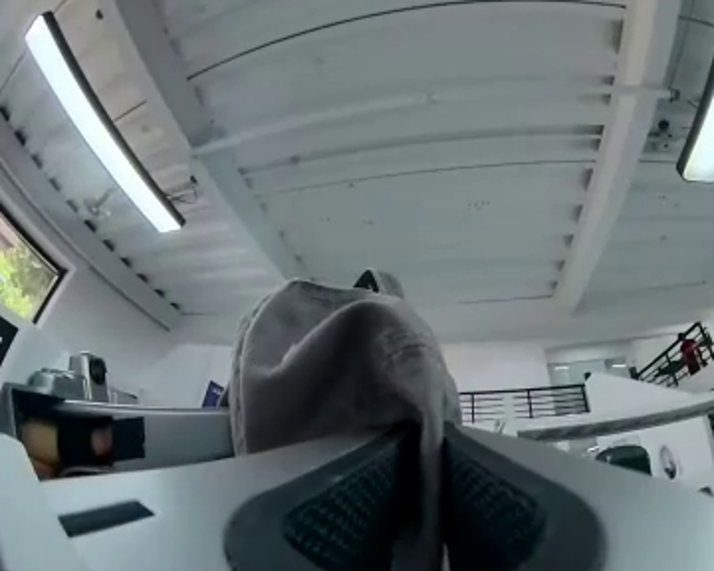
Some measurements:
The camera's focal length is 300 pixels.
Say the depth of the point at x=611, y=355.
534.4 centimetres

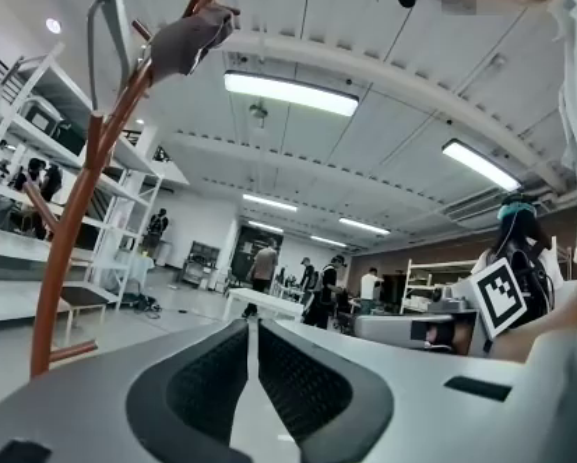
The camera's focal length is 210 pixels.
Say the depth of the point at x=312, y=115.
234.9 centimetres

